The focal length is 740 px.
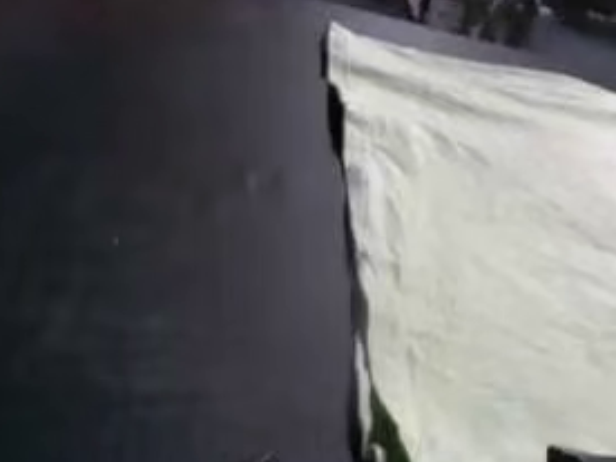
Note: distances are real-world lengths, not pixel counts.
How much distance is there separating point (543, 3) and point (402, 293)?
4.028m

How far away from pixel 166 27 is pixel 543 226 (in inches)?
11.35

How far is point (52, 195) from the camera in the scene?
343mm

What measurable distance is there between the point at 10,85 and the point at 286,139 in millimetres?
148

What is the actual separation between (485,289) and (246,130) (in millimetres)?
167

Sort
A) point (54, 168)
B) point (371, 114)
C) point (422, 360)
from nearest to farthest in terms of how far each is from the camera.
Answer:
point (422, 360) < point (54, 168) < point (371, 114)

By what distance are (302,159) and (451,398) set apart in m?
0.180

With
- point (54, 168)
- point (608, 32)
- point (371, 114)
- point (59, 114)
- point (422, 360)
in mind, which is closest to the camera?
point (422, 360)

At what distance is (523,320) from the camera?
33.4cm

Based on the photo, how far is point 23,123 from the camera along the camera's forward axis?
0.385m

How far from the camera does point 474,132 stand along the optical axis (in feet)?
1.596

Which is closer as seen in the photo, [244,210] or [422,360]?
[422,360]

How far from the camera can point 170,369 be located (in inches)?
10.63

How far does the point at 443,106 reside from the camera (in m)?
0.510

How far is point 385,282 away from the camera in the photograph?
338 mm

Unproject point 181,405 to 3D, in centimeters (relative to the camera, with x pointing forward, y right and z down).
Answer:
(25.7, -4.3, 6.1)

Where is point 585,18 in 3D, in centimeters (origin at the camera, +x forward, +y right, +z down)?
(393.3, 151.3, -114.7)

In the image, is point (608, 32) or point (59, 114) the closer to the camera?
point (59, 114)

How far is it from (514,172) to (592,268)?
0.092 meters

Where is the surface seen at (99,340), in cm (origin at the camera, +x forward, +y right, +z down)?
(27.5, -7.5, 4.0)

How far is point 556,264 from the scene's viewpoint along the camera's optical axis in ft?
1.256

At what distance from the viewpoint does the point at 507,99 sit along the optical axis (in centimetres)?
54.5
